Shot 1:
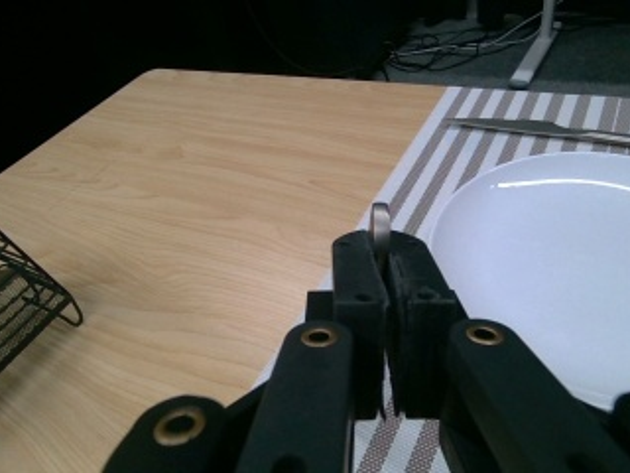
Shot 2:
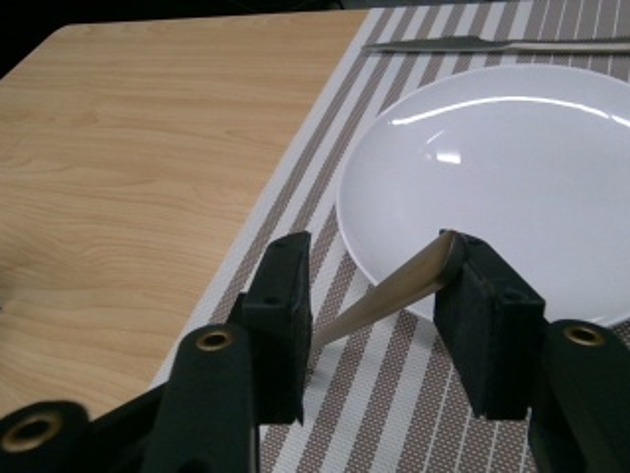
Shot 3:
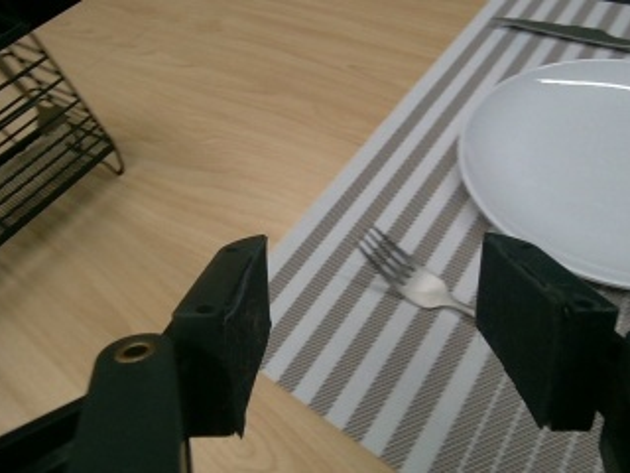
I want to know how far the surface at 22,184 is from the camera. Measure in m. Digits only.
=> 0.374
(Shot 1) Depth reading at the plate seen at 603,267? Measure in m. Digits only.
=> 0.261
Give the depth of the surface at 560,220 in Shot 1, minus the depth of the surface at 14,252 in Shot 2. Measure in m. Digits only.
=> -0.075
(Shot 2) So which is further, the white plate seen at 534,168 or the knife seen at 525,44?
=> knife
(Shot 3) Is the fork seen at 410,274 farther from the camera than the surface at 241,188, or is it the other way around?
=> surface at 241,188
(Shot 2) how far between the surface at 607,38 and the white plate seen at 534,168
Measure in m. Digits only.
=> 0.141
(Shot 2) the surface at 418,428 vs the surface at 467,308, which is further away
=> surface at 418,428
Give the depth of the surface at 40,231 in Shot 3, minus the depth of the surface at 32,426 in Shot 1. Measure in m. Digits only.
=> 0.053
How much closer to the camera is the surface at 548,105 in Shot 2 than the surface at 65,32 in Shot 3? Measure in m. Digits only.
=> 0.259
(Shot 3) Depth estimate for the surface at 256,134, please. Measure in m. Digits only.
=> 0.363
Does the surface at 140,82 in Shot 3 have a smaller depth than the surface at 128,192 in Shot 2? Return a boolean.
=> false
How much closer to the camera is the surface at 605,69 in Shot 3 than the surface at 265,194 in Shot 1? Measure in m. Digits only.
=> 0.089
